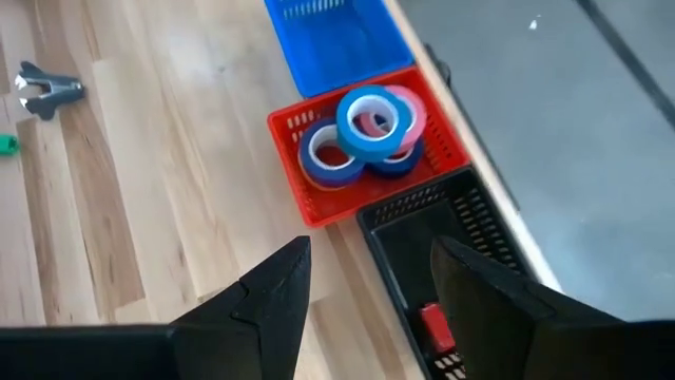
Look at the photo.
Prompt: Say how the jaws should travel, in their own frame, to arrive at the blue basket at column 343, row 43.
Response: Left 0.012 m, up 0.077 m, forward 0.338 m.

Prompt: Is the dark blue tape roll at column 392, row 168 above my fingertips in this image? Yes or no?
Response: Yes.

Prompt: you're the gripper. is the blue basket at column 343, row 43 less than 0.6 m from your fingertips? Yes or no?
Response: Yes.

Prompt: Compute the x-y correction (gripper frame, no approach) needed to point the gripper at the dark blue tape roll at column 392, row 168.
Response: Right 0.036 m, down 0.040 m.

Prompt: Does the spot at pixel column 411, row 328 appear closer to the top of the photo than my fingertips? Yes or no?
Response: No.

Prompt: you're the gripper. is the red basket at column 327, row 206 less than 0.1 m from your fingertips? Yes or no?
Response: No.

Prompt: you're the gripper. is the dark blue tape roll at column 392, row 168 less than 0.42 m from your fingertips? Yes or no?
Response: Yes.

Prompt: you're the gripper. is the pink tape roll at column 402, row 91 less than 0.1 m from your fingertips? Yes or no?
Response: No.

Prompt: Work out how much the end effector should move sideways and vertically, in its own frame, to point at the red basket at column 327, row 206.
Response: Left 0.027 m, down 0.079 m.

